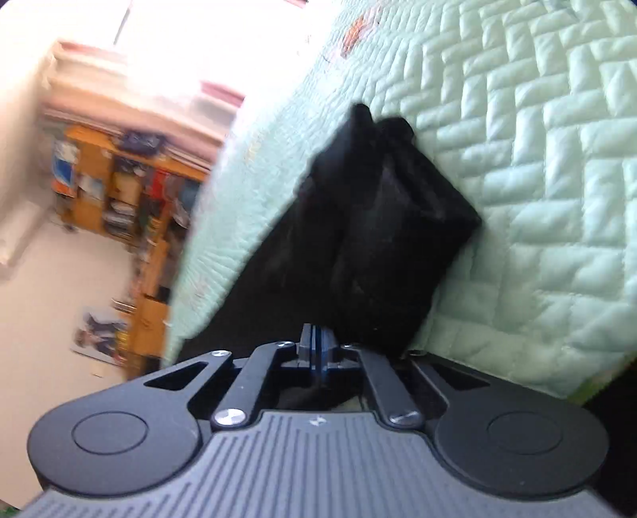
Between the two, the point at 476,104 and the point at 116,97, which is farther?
the point at 116,97

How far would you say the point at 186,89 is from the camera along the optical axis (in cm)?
202.1

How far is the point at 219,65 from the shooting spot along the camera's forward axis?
6.531ft

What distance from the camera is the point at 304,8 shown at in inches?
66.96

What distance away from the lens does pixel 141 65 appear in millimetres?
1766

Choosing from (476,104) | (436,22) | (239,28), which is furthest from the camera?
(239,28)

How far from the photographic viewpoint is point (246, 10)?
5.609 ft

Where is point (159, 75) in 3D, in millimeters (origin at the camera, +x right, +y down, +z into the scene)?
(-1327, -1547, 1874)

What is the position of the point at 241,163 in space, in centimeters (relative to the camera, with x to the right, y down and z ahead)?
(-22.9, -28.8, 82.8)

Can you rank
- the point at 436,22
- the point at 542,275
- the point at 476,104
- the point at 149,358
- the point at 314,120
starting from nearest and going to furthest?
the point at 542,275 < the point at 476,104 < the point at 436,22 < the point at 314,120 < the point at 149,358

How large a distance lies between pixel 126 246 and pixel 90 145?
3.603ft

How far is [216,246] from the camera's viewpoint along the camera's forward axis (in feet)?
2.403

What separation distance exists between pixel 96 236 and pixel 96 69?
64.08 inches

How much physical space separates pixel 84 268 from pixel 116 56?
1.896m

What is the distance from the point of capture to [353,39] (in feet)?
1.146

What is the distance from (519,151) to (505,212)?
28 mm

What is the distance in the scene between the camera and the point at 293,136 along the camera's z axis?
434 millimetres

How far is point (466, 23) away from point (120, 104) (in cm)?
281.9

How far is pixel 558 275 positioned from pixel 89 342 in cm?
256.6

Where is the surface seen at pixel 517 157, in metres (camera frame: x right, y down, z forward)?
(0.083, -0.043, 0.100)

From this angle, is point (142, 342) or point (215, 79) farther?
point (215, 79)

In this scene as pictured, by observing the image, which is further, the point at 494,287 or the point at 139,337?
the point at 139,337

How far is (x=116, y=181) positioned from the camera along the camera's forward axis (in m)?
2.208
